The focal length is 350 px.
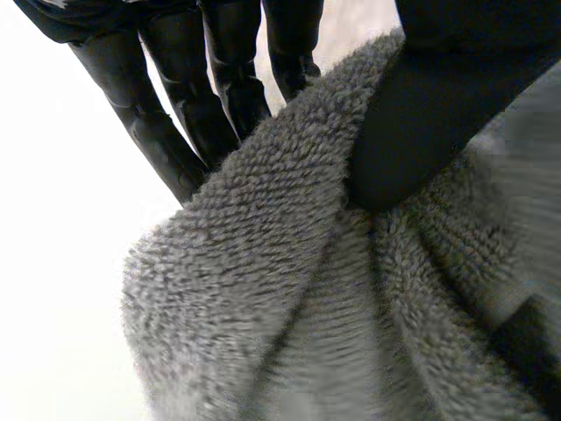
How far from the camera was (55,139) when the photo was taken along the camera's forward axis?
0.531 meters
